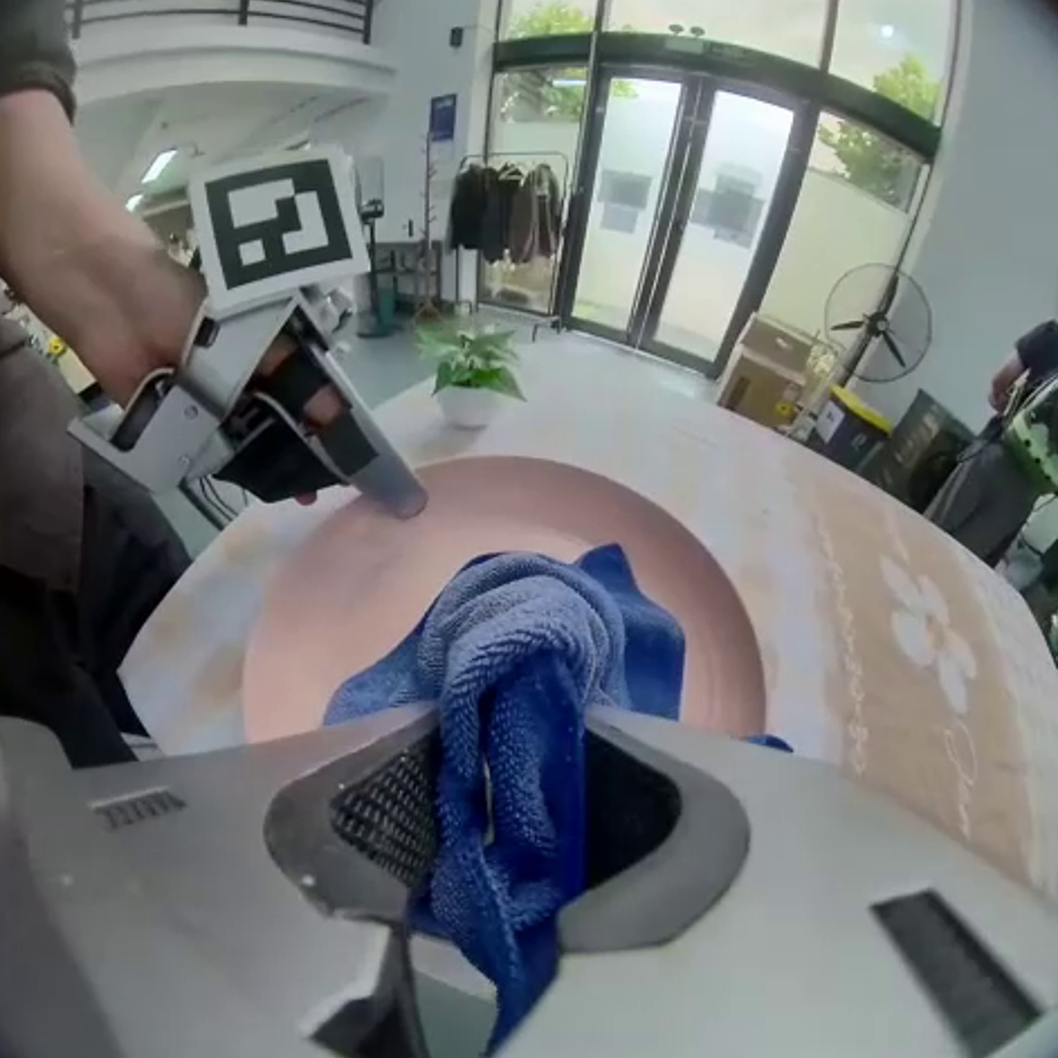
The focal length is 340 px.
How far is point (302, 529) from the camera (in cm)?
21.9
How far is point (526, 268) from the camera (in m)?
2.76
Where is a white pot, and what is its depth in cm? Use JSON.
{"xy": [466, 407], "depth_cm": 29.2}
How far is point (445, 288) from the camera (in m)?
2.93
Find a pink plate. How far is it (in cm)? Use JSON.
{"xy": [367, 576], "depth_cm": 19.4}
